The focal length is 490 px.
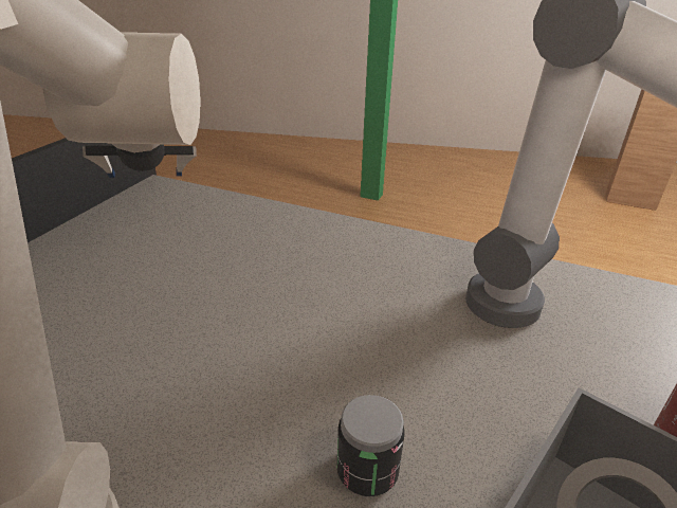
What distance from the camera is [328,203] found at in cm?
266.6

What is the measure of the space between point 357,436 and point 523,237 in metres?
0.42

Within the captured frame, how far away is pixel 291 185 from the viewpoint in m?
2.85

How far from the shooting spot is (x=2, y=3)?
0.34 metres

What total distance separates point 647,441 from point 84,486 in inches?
22.68

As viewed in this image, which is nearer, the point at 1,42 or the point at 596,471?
the point at 1,42

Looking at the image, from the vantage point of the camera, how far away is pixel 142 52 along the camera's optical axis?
43.1 centimetres

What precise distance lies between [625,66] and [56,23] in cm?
59.8

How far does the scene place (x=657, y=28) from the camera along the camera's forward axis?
560 millimetres

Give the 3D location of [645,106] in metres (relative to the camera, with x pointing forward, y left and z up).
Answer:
(2.461, -1.533, 0.736)

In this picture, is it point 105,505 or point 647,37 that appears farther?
point 647,37

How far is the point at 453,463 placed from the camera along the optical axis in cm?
61.6

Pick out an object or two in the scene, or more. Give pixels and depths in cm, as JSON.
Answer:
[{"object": "jar", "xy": [369, 445], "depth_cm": 52.6}]

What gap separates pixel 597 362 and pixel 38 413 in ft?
2.45

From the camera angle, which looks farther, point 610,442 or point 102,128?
point 610,442

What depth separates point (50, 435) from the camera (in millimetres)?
437

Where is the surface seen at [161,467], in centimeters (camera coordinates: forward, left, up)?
(60.3, 21.6, -26.0)

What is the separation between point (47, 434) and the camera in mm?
433
